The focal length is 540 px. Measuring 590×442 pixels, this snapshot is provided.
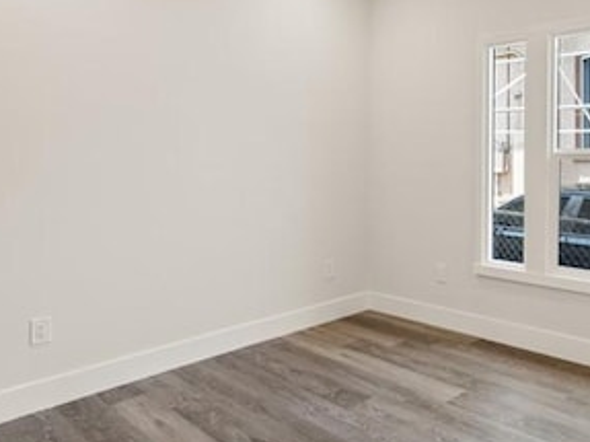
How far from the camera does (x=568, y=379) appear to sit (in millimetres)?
2920

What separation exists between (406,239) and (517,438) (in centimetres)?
203

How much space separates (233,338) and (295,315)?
492 millimetres

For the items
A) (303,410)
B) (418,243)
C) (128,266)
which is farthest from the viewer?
(418,243)

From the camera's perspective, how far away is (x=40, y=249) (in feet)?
10.4

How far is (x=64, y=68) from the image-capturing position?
10.3 feet

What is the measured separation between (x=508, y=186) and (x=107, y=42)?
264 centimetres

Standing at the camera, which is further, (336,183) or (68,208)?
(336,183)

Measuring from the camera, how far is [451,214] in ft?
12.7

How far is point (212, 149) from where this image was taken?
3679 mm

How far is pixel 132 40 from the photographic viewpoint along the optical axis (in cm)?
332

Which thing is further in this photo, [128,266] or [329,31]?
[329,31]

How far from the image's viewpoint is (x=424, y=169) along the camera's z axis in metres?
4.04

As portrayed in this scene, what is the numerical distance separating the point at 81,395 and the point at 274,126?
191 centimetres

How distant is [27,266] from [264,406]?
137 cm

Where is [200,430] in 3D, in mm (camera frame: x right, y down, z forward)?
(-382, 953, 2853)

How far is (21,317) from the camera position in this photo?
3.18m

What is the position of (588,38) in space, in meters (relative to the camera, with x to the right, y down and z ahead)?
(1.82, -1.13, 2.94)

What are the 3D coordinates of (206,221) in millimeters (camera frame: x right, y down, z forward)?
(-503, -22, 3708)

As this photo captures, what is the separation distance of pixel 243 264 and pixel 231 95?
3.70ft

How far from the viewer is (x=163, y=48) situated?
3.42 meters

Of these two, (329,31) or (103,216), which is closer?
(103,216)

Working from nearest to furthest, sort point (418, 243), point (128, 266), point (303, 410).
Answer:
point (303, 410)
point (128, 266)
point (418, 243)
